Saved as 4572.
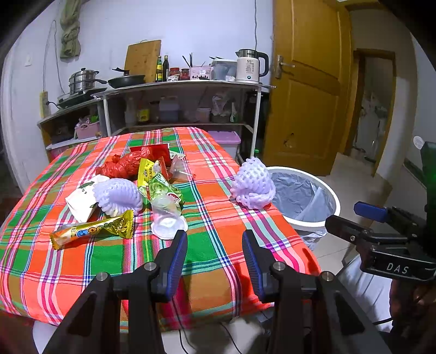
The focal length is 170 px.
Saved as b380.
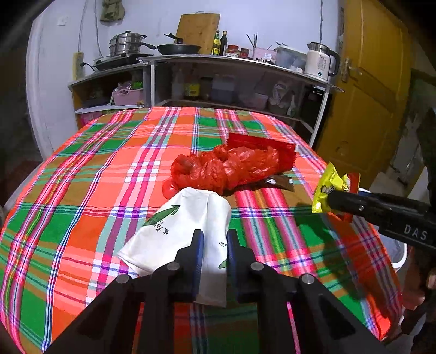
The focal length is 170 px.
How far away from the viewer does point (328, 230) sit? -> Roughly 0.164 m from the viewpoint.
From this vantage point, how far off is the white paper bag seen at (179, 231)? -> 0.123 m from the camera.
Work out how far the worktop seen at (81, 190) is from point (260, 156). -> I get 0.231 m.
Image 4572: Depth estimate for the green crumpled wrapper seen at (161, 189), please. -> Close to 0.225 m.
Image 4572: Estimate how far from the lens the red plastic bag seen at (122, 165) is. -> 0.267 m.
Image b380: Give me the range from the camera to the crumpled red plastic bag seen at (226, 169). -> The crumpled red plastic bag seen at (226, 169) sits about 0.170 m away.
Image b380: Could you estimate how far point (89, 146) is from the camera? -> Around 0.261 m.
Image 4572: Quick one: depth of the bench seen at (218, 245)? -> Close to 0.188 m.
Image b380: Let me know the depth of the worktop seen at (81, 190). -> Roughly 0.169 m from the viewpoint.
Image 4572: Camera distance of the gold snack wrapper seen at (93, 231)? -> Depth: 0.157 m.
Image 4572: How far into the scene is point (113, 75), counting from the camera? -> The depth is 1.013 m.
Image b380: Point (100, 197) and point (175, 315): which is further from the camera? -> Point (100, 197), by depth.
